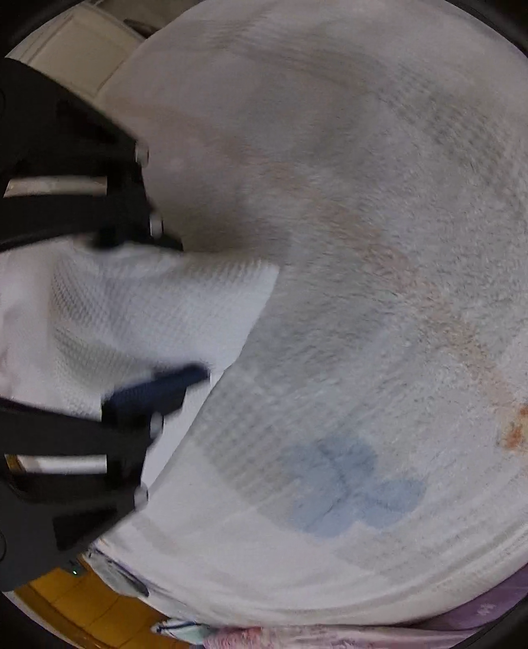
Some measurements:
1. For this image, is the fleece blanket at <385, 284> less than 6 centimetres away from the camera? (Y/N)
N
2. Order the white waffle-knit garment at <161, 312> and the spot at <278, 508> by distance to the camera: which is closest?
The white waffle-knit garment at <161, 312>
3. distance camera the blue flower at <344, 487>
12.8 centimetres
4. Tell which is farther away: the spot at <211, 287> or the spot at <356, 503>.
The spot at <356, 503>
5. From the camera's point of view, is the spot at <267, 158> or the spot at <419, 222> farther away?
The spot at <267, 158>
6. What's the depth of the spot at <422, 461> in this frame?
11.1 centimetres
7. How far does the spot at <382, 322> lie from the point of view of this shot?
11.9 centimetres
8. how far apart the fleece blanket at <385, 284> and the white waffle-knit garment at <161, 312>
11.1 centimetres
